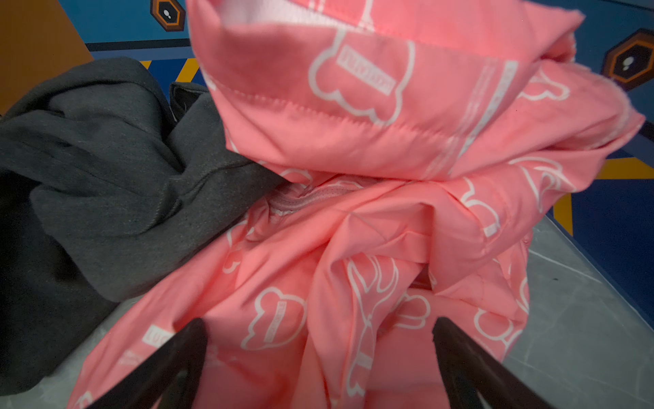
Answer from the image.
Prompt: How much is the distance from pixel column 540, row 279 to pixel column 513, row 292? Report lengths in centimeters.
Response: As the crow flies, pixel column 540, row 279 to pixel column 513, row 292 is 5.9 cm.

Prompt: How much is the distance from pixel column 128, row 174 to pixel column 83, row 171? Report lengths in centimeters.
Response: As the crow flies, pixel column 128, row 174 to pixel column 83, row 171 is 3.2 cm.

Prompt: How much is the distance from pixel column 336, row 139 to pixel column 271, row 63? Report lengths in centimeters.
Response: As the crow flies, pixel column 336, row 139 to pixel column 271, row 63 is 3.0 cm.

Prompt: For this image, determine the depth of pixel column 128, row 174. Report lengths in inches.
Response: In camera coordinates, pixel column 128, row 174 has a depth of 6.0 in.

